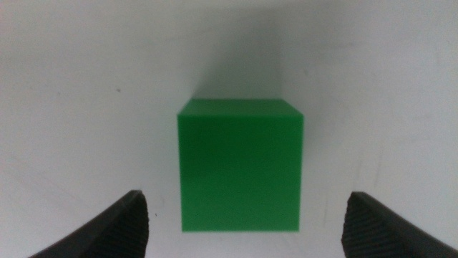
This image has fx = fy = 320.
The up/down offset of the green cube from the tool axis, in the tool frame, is 0.3 cm up.
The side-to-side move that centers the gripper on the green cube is 0.2 cm to the left.
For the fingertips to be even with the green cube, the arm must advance 2.5 cm.
